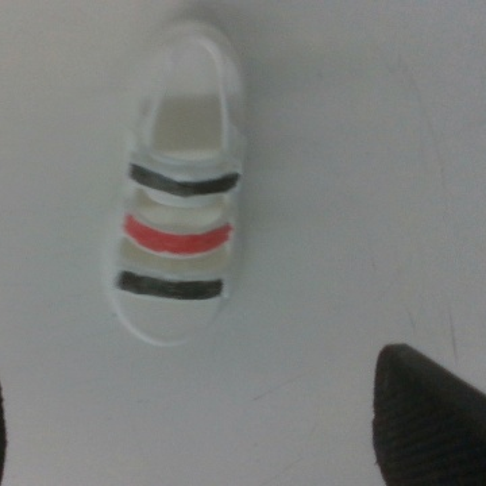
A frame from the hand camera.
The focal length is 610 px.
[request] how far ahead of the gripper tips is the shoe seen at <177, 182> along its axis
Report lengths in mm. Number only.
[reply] 102
